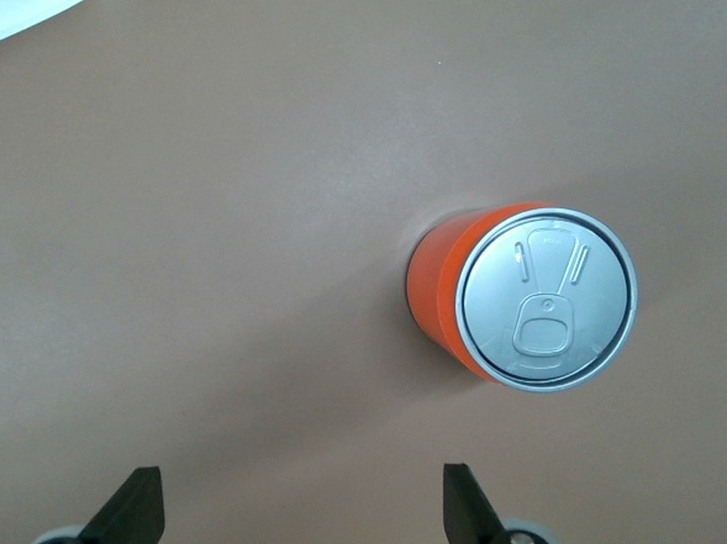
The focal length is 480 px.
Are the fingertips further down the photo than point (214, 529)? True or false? False
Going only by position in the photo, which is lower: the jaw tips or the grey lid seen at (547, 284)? The jaw tips
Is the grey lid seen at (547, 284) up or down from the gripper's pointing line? Up
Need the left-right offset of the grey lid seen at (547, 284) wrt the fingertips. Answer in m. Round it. Right by 0.20 m
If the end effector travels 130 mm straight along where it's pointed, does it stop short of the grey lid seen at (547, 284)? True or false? True
